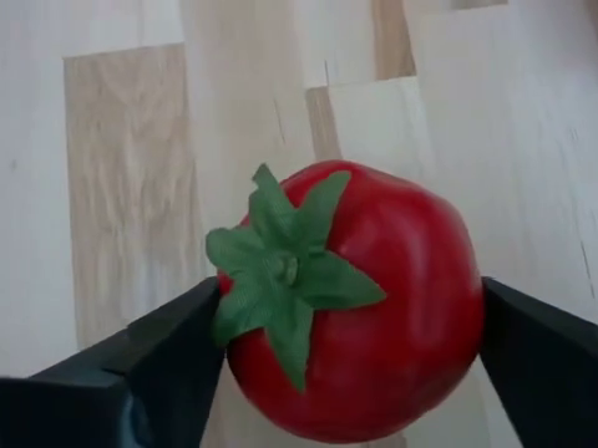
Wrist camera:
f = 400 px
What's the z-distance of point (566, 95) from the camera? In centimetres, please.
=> Somewhere near 15.3 centimetres.
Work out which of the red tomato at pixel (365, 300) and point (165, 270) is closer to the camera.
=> the red tomato at pixel (365, 300)
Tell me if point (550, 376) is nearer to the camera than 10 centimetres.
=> Yep.
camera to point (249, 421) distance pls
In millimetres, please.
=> About 134 millimetres from the camera.
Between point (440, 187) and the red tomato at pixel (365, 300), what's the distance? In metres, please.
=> ~0.084 metres
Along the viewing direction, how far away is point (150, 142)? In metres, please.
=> The camera is 0.151 metres from point (150, 142).
